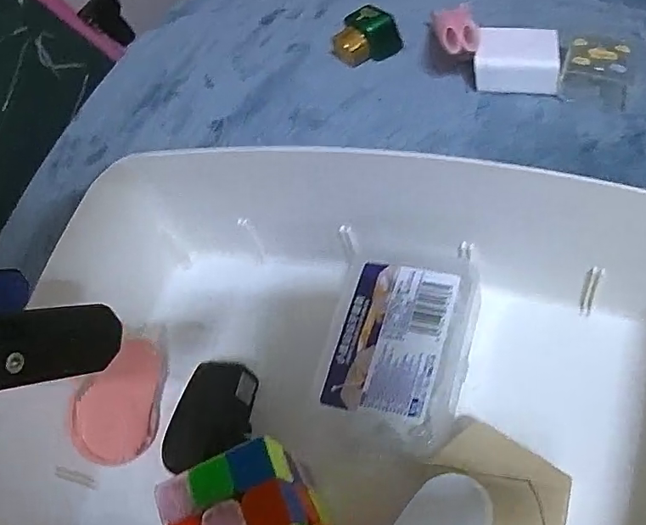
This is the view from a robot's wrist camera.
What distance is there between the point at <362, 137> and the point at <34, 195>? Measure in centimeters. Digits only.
31.2
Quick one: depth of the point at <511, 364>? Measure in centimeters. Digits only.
22.5
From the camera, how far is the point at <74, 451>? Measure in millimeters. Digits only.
248
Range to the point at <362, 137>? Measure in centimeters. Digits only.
33.8
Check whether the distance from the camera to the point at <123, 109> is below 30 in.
Yes
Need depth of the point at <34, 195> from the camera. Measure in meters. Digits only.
0.443
